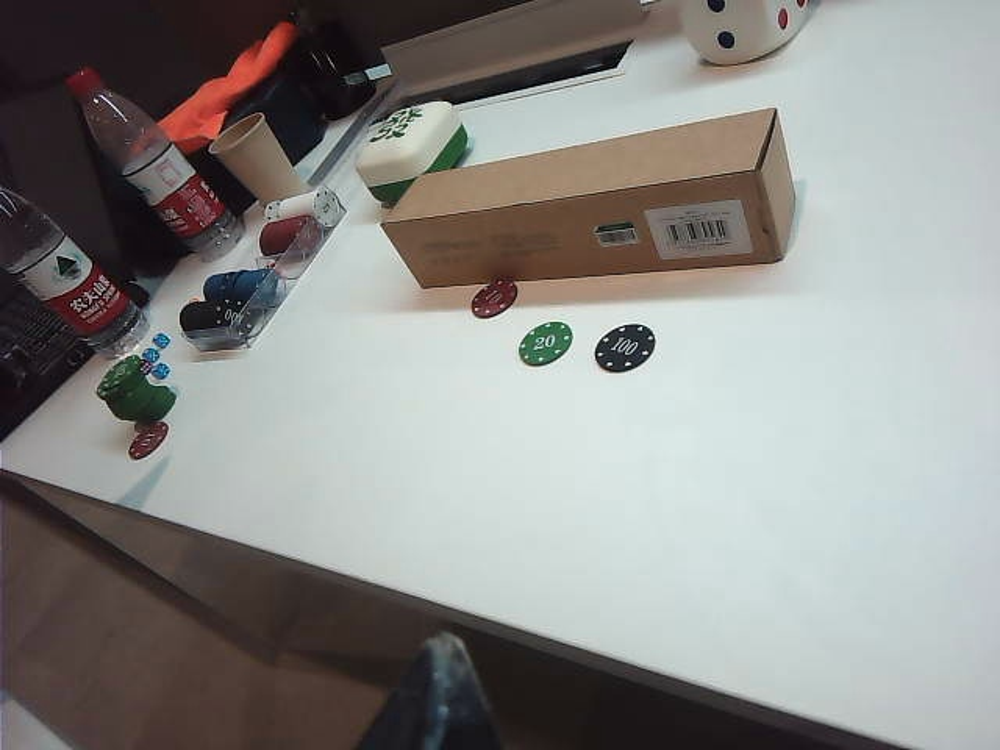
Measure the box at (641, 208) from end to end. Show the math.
Physical span ~ 29.4 cm
Opposite edges: (399, 253), (791, 181)
Span in pixels = sqrt((791 - 399)**2 + (253 - 181)**2) = 399 px
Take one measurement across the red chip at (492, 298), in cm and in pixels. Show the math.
Physical span ~ 3.7 cm
Opposite edges: (474, 311), (514, 285)
Span in pixels = sqrt((514 - 474)**2 + (311 - 285)**2) = 48 px
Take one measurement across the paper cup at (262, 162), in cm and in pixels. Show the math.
Physical span ~ 5.9 cm
Opposite edges: (238, 178), (281, 151)
Span in pixels = sqrt((281 - 238)**2 + (178 - 151)**2) = 51 px
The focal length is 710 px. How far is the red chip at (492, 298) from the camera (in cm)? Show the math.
Depth = focal length * physical span / span in pixels = 710 * 3.7 / 48 = 54.7 cm
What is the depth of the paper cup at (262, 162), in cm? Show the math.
Depth = focal length * physical span / span in pixels = 710 * 5.9 / 51 = 82.1 cm
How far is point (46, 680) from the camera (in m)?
1.523
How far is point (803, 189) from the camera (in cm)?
46.8
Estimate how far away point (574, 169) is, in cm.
48.3
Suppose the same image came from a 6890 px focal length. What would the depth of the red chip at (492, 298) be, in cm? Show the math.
Depth = focal length * physical span / span in pixels = 6890 * 3.7 / 48 = 531.1 cm
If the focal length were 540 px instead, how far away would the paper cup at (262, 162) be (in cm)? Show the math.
Depth = focal length * physical span / span in pixels = 540 * 5.9 / 51 = 62.5 cm
